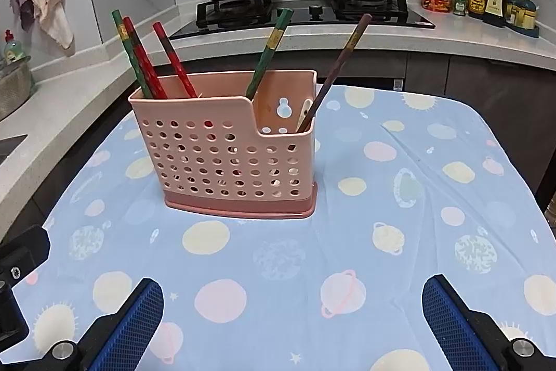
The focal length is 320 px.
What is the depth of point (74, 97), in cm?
56.7
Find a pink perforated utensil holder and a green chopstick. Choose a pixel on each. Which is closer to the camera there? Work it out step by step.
Pink perforated utensil holder: at (229, 155), depth ≈ 30.4 cm
Green chopstick: at (284, 17), depth ≈ 25.0 cm
Depths: 25.0 < 30.4
Answer: green chopstick
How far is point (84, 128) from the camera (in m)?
0.513
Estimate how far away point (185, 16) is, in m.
1.108
